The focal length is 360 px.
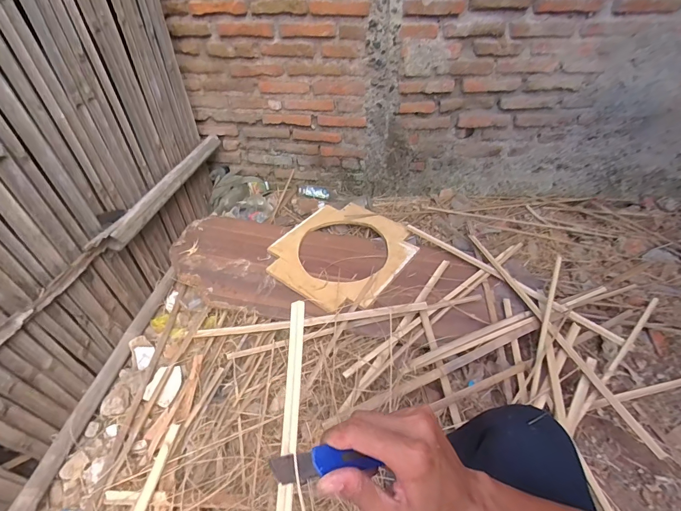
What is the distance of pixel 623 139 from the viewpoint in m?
1.421

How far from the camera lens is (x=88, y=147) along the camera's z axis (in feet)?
3.165

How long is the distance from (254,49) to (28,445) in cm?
137.2

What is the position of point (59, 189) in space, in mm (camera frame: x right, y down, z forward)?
(-693, -163, 888)

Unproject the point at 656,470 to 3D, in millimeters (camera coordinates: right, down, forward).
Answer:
(744, 505, 848)

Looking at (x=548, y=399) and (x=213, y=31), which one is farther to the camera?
(x=213, y=31)

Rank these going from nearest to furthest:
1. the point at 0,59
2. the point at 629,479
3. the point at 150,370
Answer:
1. the point at 0,59
2. the point at 629,479
3. the point at 150,370

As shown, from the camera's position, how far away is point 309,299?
116.4cm

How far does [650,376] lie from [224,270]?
1355 mm

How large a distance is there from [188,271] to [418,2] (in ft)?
3.945

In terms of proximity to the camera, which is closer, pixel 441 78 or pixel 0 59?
pixel 0 59

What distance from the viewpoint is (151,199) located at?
3.719 feet

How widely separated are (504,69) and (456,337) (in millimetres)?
989

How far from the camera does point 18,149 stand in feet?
2.584

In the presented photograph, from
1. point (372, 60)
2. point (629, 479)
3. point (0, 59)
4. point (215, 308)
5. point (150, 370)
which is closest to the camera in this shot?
point (0, 59)

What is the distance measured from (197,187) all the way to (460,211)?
1109 mm

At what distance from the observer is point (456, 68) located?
1.329 meters

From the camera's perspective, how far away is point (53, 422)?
873 millimetres

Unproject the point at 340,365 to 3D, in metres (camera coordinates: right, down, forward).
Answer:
(0.001, 0.310, 1.018)

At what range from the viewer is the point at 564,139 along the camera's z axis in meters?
1.448

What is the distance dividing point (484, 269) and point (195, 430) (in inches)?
38.16

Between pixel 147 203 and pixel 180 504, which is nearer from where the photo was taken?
pixel 180 504

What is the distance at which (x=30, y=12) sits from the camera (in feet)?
2.605
